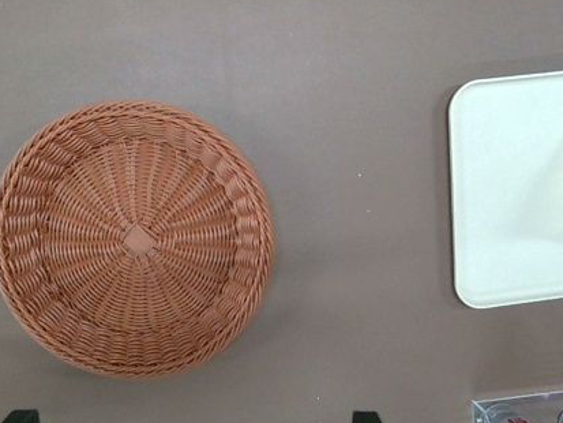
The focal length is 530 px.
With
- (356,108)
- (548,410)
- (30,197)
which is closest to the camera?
(30,197)

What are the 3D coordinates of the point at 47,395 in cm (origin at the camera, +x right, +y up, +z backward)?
(-28.0, -21.9, -59.7)

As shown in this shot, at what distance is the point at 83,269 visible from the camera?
574 millimetres

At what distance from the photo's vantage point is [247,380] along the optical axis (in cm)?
62.8

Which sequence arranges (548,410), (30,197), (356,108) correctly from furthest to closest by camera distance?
(548,410) > (356,108) > (30,197)

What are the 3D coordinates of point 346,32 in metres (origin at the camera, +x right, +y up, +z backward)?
(0.070, 0.194, -0.598)

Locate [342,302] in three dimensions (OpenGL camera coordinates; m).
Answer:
(0.072, -0.109, -0.632)

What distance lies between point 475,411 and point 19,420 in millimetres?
658

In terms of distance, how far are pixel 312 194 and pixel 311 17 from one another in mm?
192

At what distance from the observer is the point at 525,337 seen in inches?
26.35

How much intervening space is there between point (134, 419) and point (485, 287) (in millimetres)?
455

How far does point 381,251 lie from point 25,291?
0.40 meters

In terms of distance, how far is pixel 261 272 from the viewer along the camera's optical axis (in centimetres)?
55.8

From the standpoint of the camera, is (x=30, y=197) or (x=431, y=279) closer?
(x=30, y=197)

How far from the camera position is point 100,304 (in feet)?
1.90

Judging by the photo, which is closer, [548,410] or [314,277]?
[314,277]

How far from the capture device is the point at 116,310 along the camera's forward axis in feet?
1.91

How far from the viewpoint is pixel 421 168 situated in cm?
62.7

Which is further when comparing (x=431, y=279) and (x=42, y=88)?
(x=431, y=279)

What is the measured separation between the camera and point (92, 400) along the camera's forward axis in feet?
1.98

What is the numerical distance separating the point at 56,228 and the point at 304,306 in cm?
29.7

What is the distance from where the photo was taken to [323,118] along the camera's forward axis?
605mm

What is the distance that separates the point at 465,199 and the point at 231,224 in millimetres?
275
